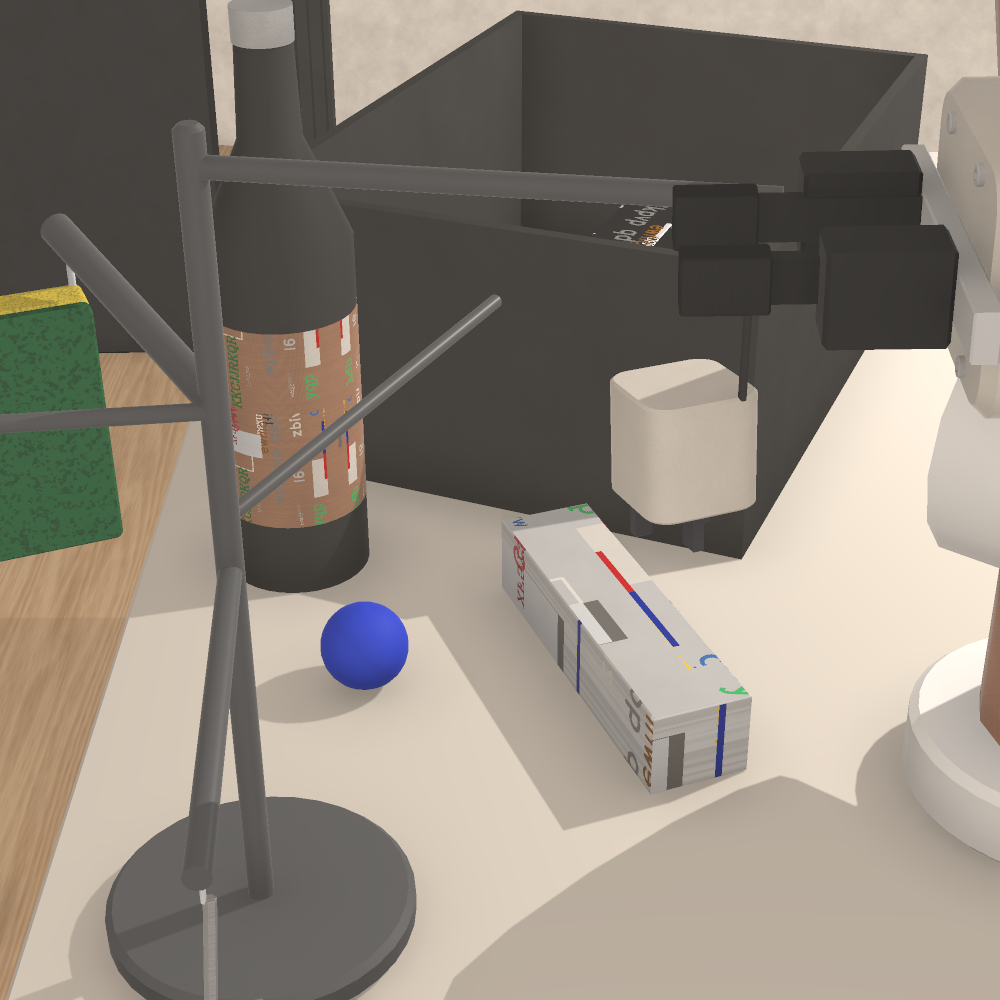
1. Which is more close to camera, the plug at column 682, row 445 or the bottle at column 288, row 328?
The plug
2. How far is the box at column 626, row 649 from where the picture was taken?
83.5 cm
3. What is the distance between the camera and the ball at column 364, row 645?
85.4 cm
4. Out of the spot at pixel column 378, row 547 and the spot at pixel column 177, row 231, which is closer in?
The spot at pixel column 378, row 547
5. Next, the distance between the spot at pixel column 177, row 231 and the box at column 626, row 649.
236.9 cm
